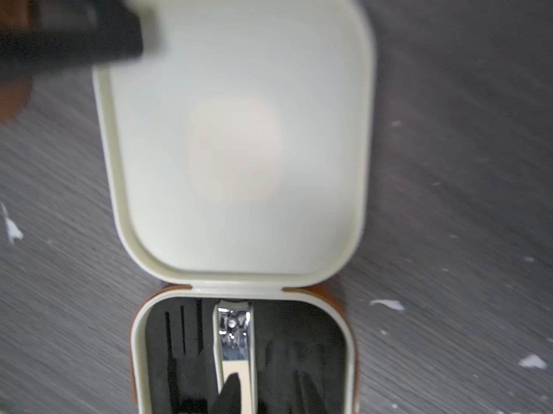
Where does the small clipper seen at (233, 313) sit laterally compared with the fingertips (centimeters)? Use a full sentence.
The side offset from the fingertips to the small clipper seen at (233, 313) works out to 2.2 cm to the left.

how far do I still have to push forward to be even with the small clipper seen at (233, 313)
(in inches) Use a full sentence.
Looking down the gripper's axis, the fingertips are behind the small clipper seen at (233, 313) by 1.3 in.

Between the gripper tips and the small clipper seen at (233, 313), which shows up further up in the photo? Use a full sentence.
In the photo, the small clipper seen at (233, 313) appears further up.

